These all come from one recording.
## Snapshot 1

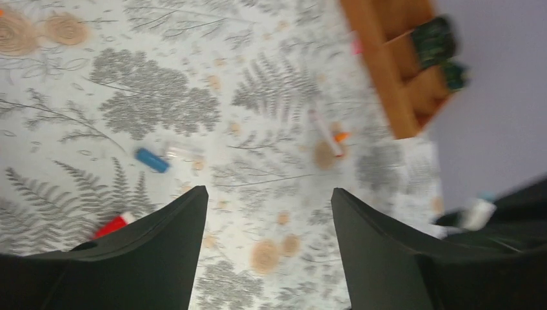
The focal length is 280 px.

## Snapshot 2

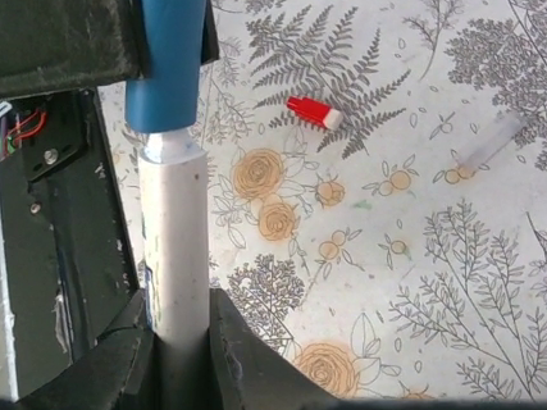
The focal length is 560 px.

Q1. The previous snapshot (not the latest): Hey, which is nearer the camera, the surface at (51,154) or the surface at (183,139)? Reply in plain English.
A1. The surface at (51,154).

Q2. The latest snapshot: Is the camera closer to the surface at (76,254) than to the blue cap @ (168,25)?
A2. no

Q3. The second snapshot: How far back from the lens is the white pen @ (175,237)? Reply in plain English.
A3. Looks like 0.098m.

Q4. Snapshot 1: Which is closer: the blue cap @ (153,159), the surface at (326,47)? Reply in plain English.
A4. The blue cap @ (153,159) is nearer the lens.

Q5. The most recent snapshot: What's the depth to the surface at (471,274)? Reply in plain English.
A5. It's roughly 0.321m from the lens.

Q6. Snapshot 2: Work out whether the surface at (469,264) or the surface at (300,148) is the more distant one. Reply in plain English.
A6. The surface at (300,148) is farther.

